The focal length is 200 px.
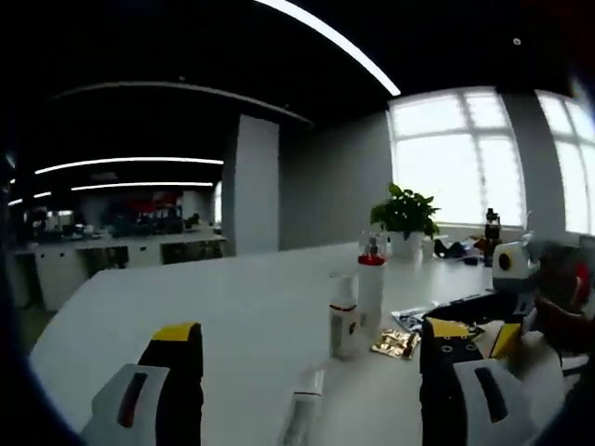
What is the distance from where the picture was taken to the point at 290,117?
9.107ft

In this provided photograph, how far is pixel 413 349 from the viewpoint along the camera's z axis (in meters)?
0.218

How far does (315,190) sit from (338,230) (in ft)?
2.706

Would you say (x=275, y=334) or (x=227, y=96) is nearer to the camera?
(x=275, y=334)

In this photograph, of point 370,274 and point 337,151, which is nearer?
point 370,274

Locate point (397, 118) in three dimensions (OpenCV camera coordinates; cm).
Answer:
(124.5, -160.1, 217.1)

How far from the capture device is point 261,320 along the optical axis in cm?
33.8

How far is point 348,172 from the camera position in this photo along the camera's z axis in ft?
9.158

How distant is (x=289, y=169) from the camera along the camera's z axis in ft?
12.166

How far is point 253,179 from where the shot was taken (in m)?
2.743

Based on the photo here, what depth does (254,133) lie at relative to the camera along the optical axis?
262.6 centimetres

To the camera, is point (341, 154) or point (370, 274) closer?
point (370, 274)

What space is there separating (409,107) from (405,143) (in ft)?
1.861

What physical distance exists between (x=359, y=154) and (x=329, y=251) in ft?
6.743

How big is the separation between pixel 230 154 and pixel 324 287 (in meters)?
2.811

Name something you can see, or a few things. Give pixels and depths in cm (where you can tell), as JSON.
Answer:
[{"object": "tube", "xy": [302, 418]}, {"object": "red band", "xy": [371, 261]}, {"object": "red label", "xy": [342, 315], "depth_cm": 21.6}, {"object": "white table", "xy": [232, 307], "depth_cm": 38.8}, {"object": "potted plant", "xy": [405, 213], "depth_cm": 86.4}]

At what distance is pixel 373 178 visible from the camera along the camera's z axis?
8.238ft

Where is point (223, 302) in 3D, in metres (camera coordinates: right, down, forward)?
(-0.193, 0.157, 0.407)
